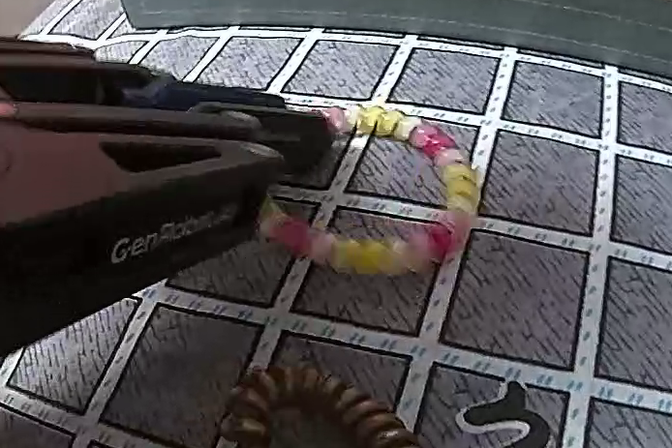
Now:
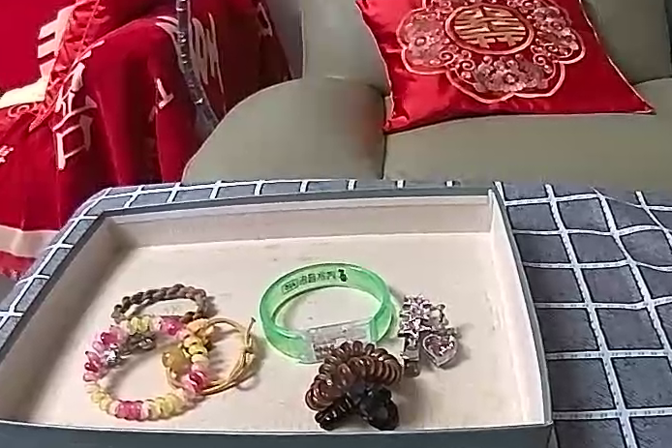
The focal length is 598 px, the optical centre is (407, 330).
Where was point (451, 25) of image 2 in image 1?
out of view
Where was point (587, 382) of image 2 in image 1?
out of view
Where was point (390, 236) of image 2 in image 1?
out of view
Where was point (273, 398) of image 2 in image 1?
out of view
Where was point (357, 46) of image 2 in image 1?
out of view
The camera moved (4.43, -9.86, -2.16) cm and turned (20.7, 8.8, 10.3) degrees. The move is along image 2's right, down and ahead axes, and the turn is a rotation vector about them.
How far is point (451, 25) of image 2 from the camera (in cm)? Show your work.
Match in image 1: out of view, so can't triangulate
Depth by eye ≈ 89.1 cm
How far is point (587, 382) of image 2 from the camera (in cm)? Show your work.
Match in image 1: out of view, so can't triangulate
Depth by eye ≈ 30.2 cm
